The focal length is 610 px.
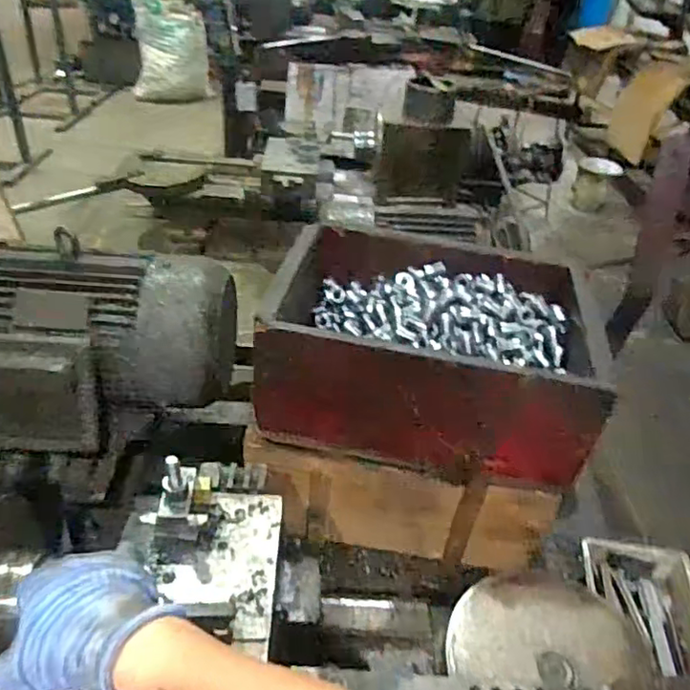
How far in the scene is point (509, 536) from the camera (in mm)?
735

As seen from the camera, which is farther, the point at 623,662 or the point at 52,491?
the point at 52,491

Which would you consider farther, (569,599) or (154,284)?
(154,284)

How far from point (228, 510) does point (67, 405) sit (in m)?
0.231

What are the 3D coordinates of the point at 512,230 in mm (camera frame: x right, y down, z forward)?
(283, -193, 1022)

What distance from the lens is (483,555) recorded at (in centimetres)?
75.5

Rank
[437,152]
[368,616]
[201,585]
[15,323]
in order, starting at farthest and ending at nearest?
[437,152] → [15,323] → [368,616] → [201,585]

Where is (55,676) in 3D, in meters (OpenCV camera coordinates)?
(-0.168, 0.192, 0.351)

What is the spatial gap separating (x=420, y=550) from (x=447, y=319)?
291 mm

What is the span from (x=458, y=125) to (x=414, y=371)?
83.6 centimetres

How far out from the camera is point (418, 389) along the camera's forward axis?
61.7 centimetres

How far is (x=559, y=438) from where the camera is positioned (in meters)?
0.592

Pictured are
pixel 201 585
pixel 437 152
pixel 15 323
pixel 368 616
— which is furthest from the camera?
pixel 437 152

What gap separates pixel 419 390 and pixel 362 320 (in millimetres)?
147

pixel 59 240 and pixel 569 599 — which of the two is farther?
pixel 59 240

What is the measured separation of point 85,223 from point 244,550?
49.22 inches

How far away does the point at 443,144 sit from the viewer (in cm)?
129.2

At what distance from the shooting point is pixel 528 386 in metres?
0.568

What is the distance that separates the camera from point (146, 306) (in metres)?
0.697

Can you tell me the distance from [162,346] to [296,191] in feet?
1.895

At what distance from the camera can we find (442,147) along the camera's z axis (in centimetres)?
129.6

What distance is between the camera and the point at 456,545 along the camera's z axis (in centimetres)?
72.0

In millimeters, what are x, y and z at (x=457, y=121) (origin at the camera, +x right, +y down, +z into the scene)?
(235, -467, 1267)
